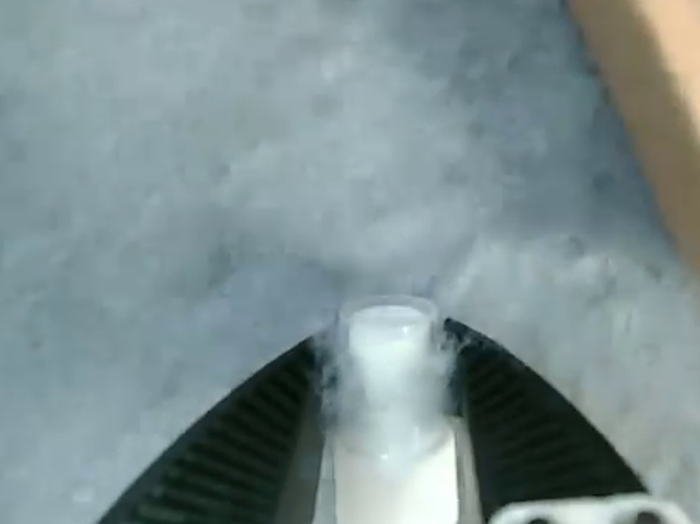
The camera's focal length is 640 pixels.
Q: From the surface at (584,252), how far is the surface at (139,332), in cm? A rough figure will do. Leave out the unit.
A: 9
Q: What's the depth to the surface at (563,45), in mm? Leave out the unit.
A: 105
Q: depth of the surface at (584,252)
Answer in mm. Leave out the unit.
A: 119
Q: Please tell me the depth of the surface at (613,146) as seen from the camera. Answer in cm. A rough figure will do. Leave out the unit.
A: 11
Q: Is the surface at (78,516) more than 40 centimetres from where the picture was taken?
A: No
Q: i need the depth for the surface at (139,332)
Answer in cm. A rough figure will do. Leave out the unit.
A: 14
